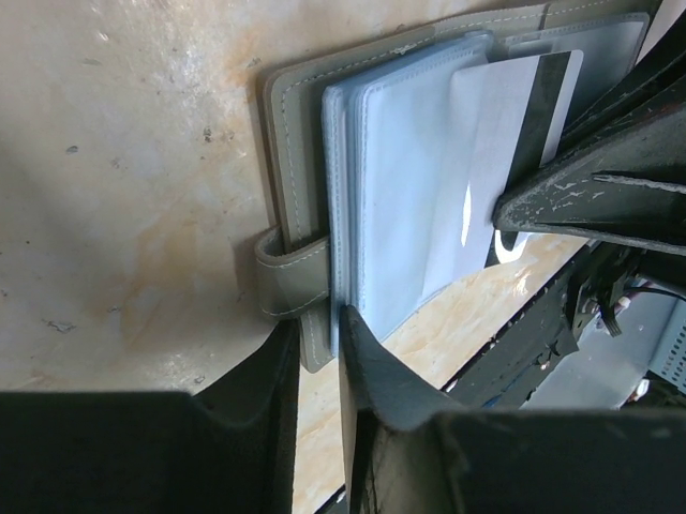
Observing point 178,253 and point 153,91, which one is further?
point 178,253

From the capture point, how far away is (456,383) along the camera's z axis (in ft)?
0.89

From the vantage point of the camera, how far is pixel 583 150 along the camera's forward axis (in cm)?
16.3

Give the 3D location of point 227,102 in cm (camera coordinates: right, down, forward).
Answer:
(-2.6, -3.5, 10.4)

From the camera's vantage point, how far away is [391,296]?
0.513 feet

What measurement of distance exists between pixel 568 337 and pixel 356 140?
308mm

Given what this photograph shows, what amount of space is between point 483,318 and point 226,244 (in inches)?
7.05

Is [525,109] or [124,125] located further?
[525,109]

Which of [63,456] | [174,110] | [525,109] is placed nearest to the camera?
[63,456]

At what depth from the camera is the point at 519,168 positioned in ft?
0.56

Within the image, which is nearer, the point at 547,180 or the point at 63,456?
the point at 63,456

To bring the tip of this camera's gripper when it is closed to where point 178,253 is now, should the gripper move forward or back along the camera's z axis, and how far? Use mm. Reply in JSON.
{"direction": "back", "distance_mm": 37}

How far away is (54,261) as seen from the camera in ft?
0.31

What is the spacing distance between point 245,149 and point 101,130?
1.32 inches

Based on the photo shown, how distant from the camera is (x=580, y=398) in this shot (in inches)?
20.44

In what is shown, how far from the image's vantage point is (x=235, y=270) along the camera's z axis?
0.416 ft

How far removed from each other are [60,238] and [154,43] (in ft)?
0.14

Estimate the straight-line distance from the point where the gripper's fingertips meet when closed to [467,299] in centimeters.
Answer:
11.0

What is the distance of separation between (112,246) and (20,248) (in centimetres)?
1.7

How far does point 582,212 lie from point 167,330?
152 mm

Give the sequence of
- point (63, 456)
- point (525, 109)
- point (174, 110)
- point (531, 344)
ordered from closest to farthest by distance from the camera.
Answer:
point (63, 456), point (174, 110), point (525, 109), point (531, 344)

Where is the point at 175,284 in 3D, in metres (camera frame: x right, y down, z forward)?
(-0.043, 0.007, 0.116)

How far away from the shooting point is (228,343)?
5.42 inches

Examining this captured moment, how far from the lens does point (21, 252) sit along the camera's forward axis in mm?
88

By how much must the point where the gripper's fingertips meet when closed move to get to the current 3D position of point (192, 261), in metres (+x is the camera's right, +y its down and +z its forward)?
(-0.031, -0.018, -0.033)

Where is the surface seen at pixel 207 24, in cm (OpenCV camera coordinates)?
(-2.8, -4.8, 9.3)

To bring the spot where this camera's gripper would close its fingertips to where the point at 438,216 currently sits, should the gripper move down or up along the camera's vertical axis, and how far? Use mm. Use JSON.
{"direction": "up", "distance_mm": 33}
